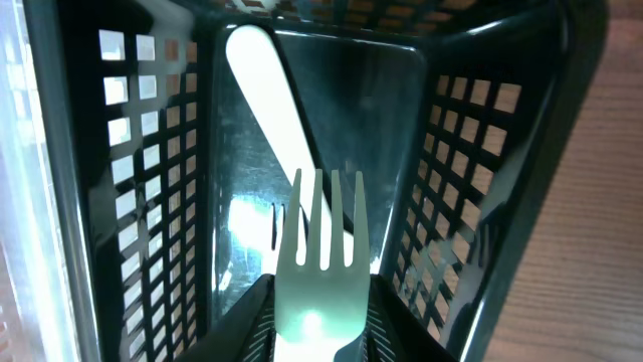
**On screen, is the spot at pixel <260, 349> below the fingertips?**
yes

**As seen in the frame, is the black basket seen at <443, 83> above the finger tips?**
yes

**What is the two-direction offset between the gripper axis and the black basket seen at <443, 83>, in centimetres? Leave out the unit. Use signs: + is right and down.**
(5.3, -5.1)

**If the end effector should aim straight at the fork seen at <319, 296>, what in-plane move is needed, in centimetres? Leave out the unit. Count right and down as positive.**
(0.1, -0.6)

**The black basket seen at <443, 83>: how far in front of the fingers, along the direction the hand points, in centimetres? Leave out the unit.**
7.3

